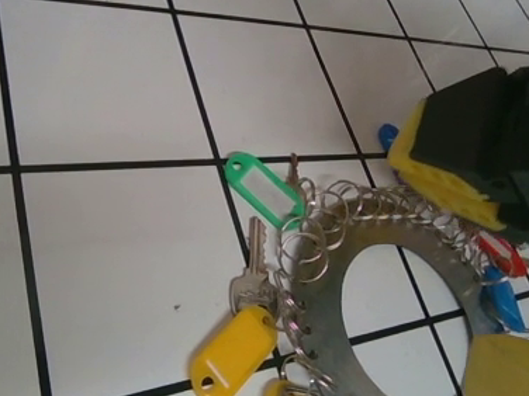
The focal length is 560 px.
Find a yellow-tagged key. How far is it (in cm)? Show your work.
Pixel: (238, 350)
Endpoints: (197, 395), (269, 314)
Apparent span = √((269 − 197)² + (395 − 314)²) = 108 px
Actual span ≈ 4.8 cm
Depth = focal length × actual span ÷ apparent span = 560 × 4.8 ÷ 108 = 24.9 cm
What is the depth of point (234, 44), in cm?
33.5
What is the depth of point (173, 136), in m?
0.281
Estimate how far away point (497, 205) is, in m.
0.260
